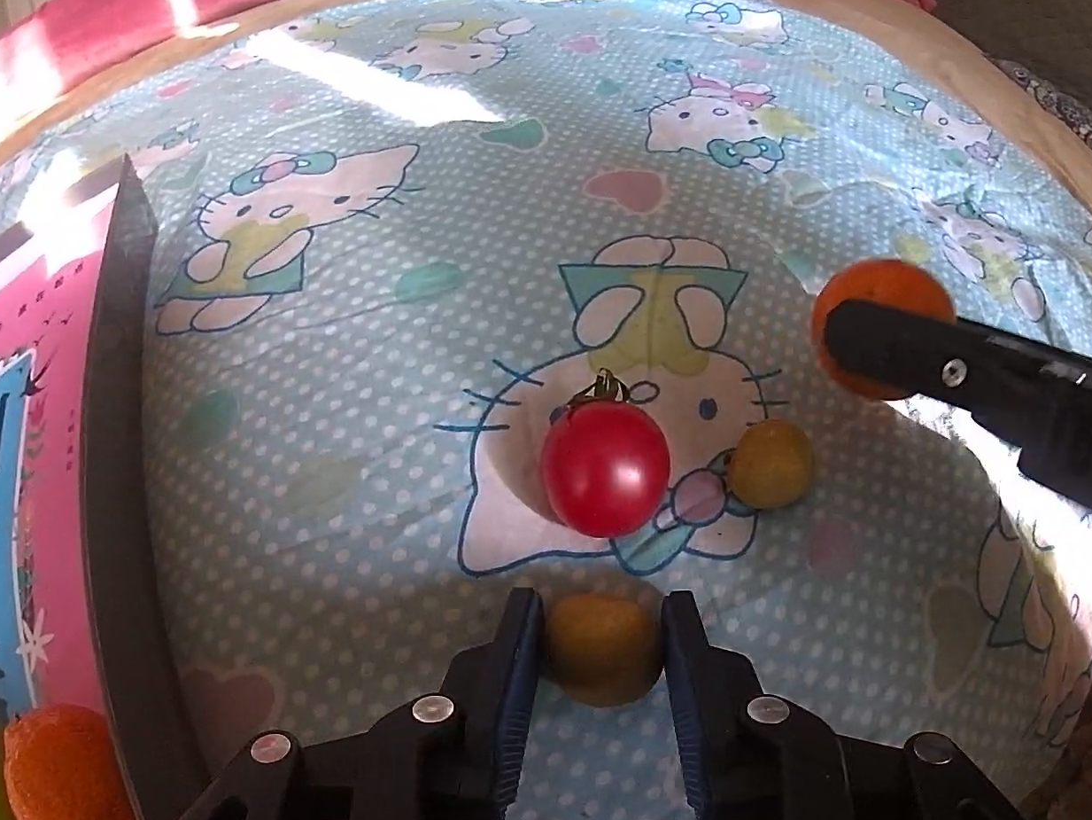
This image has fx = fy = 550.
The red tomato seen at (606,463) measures 1.2 in across.
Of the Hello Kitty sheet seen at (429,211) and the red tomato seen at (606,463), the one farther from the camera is the Hello Kitty sheet.
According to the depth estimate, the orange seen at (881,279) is 4.9 in from the camera.
